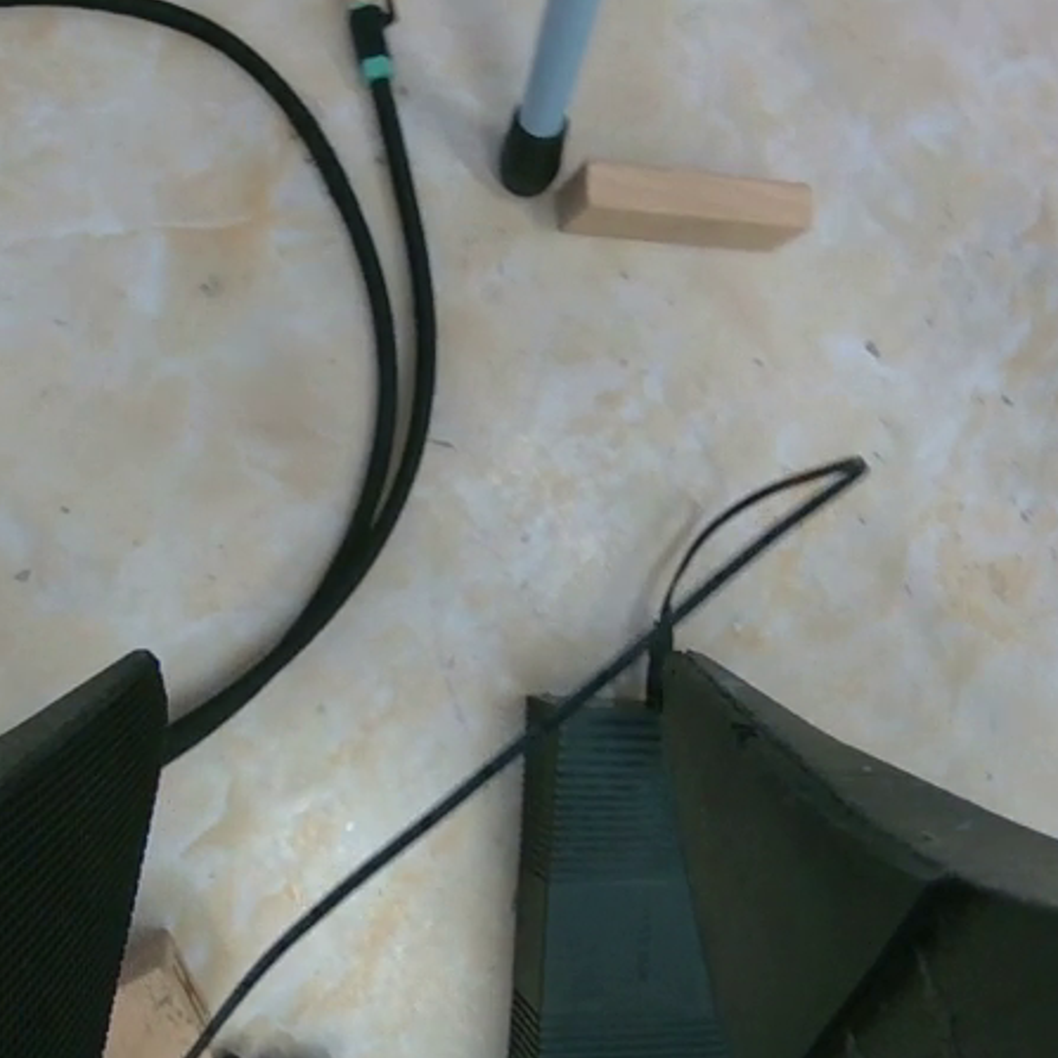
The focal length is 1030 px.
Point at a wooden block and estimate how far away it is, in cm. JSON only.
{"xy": [623, 202], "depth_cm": 30.7}
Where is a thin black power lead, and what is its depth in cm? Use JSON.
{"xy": [846, 469], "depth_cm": 34.7}
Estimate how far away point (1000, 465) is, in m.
0.359
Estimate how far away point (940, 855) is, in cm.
7.7
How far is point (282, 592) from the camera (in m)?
0.306
